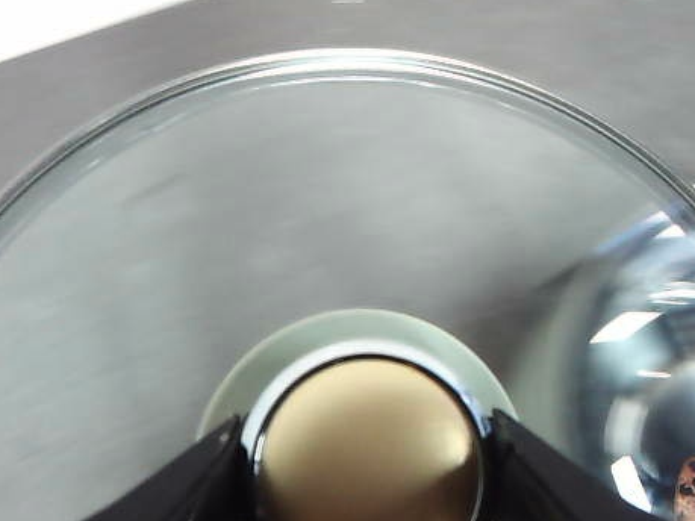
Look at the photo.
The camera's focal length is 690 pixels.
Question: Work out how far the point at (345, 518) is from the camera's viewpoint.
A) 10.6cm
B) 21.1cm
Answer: A

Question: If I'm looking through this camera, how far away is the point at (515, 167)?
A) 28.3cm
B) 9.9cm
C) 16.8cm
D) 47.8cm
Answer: D

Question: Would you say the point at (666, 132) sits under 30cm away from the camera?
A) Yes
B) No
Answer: B

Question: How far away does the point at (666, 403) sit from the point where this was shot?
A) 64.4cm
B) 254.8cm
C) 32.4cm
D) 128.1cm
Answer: C

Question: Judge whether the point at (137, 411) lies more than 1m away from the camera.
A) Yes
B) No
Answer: B

